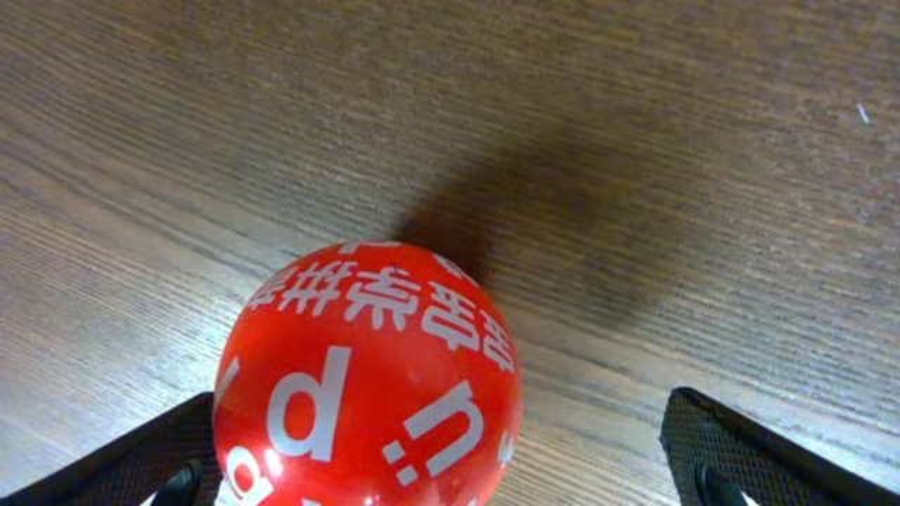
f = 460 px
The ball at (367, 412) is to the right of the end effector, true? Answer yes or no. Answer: No.
